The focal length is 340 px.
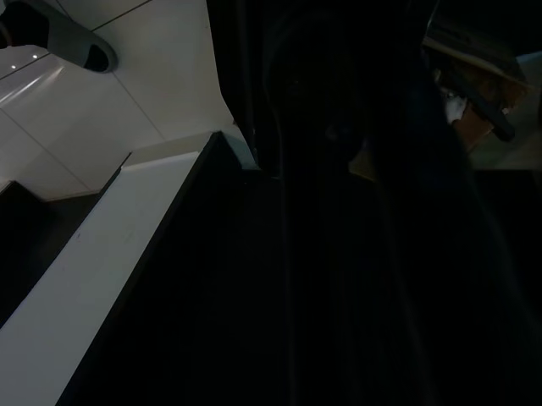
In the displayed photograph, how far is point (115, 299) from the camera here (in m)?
0.556

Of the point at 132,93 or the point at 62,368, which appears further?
the point at 132,93

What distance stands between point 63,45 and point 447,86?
2.464 feet

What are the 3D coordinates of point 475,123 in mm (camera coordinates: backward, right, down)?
(-520, 313, -133)

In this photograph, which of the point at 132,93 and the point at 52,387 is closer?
the point at 52,387

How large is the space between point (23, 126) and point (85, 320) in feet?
2.290

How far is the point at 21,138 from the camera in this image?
984mm

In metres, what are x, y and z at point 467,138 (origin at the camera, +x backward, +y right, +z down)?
(-0.537, 0.309, -0.114)

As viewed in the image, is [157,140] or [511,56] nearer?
[511,56]

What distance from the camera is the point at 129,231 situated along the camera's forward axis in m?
0.679

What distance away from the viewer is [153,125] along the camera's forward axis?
83.4cm

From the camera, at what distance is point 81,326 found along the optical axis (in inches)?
21.60

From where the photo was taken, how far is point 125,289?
561 millimetres

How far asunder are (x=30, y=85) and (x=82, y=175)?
11.37 inches

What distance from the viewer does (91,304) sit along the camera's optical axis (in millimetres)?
576

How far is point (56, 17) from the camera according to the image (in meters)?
0.683

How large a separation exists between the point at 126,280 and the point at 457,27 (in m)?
0.682

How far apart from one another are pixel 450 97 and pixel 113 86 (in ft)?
2.352

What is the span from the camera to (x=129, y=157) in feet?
2.931

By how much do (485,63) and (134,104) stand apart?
720 mm

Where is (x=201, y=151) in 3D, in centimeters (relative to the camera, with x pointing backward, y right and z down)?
(-75.9, -16.6, -13.0)
